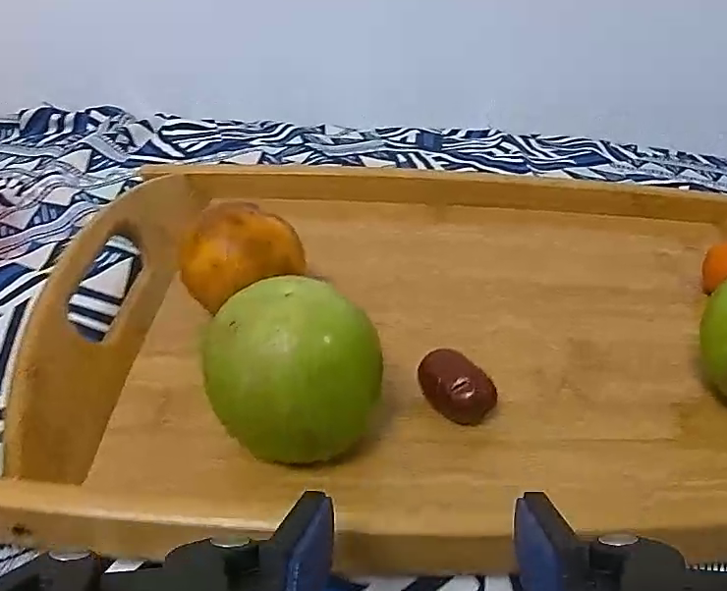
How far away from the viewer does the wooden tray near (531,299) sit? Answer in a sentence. The depth is 0.326 m.
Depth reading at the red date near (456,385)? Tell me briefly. Roughly 0.249 m.
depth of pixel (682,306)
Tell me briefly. About 0.325 m from the camera.
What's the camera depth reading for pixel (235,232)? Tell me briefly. About 0.280 m from the camera.
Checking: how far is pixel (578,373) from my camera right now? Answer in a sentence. It's about 0.282 m away.
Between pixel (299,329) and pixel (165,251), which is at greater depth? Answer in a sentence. The farther one is pixel (165,251).
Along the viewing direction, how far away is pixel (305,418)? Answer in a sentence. The depth is 0.216 m.
